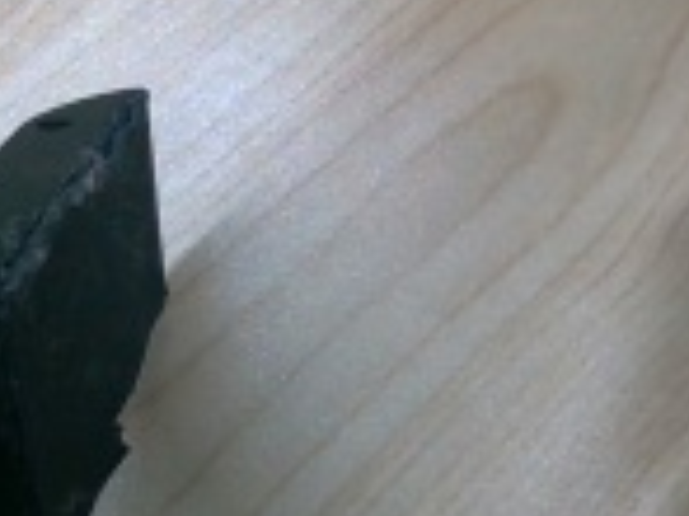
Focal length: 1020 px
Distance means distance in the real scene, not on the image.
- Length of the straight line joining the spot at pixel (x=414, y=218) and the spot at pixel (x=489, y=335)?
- About 15 millimetres, straight-line.
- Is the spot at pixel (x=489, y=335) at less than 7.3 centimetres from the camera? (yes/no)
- no
